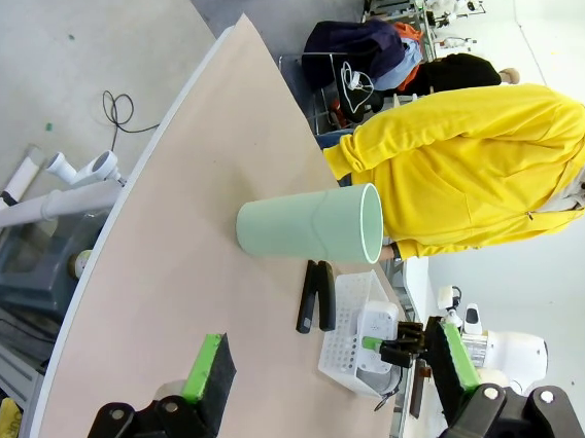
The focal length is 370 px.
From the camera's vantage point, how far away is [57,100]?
39.99 inches

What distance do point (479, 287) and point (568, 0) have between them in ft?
13.831

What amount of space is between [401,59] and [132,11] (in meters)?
1.718

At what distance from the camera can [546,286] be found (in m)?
2.881

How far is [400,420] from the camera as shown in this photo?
1917 millimetres

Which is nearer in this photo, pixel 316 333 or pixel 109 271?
pixel 109 271

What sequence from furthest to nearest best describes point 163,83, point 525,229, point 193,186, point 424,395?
point 424,395 → point 163,83 → point 525,229 → point 193,186

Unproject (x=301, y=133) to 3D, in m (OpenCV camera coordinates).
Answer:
(0.014, -0.147, 0.622)

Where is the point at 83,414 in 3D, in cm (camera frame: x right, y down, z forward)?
(-17.3, 15.7, 24.1)

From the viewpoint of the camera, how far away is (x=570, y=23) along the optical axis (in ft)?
11.800

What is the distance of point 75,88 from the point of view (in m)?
1.078

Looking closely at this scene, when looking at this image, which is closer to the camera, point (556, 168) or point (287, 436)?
point (287, 436)

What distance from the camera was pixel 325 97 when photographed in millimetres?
2633

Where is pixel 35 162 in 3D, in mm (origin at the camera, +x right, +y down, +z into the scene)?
(-786, -180, 943)

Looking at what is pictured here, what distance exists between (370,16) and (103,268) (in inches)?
187.48

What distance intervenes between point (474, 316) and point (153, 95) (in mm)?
1383

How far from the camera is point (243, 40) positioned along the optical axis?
479 mm

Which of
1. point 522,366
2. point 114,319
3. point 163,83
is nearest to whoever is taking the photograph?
point 114,319

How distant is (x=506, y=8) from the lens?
13.724ft

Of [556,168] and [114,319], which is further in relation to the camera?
[556,168]

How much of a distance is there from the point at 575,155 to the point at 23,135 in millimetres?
1533

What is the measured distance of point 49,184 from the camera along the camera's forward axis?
0.991 metres

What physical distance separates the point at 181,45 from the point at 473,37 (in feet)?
14.653
